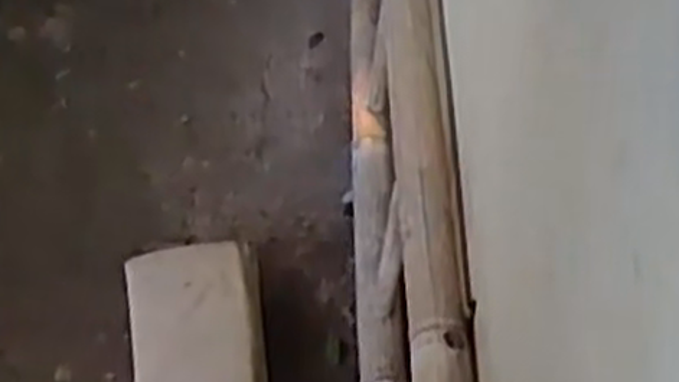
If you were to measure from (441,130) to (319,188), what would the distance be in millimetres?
560

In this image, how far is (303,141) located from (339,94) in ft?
0.376

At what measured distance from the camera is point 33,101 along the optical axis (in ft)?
6.541

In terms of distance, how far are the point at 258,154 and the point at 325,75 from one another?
20.0cm

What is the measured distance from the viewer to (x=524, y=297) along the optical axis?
1059 millimetres

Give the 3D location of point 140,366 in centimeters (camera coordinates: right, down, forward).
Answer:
(-27.3, 24.3, 151.1)

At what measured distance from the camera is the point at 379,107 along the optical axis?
5.902 feet

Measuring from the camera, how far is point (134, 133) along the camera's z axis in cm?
197.7

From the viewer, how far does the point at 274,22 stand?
2.091m

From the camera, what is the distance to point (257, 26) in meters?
2.085

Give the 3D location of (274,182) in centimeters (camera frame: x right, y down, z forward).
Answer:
(-11.1, -1.5, 188.7)

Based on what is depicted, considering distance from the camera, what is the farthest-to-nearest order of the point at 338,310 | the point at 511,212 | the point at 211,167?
the point at 211,167, the point at 338,310, the point at 511,212

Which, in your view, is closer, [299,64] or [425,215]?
[425,215]

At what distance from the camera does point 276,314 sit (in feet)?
5.753

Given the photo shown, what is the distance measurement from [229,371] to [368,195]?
0.363 m

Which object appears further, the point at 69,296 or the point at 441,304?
the point at 69,296

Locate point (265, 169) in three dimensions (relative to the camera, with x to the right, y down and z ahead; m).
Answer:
(-0.128, -0.038, 1.913)

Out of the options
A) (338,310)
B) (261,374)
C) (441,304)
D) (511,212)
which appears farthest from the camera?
(338,310)

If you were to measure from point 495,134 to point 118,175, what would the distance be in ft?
3.327

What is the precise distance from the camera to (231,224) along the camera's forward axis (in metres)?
1.810

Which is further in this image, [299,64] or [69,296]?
[299,64]

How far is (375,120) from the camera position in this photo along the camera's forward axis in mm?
1798

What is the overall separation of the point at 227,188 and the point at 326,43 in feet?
1.151
